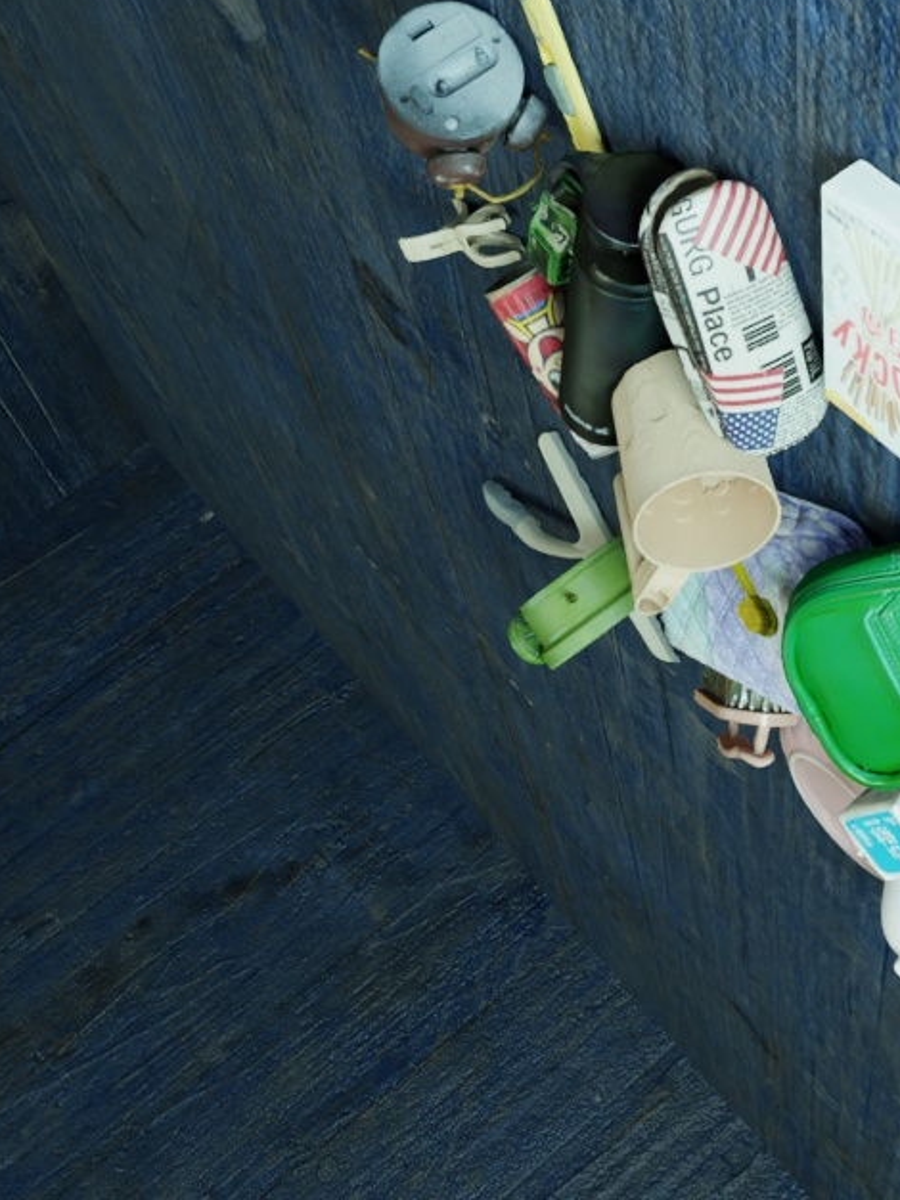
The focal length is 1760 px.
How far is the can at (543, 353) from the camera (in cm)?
117.2
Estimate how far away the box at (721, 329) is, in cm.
90.8
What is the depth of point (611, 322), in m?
0.995
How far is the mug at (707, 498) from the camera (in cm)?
102.2
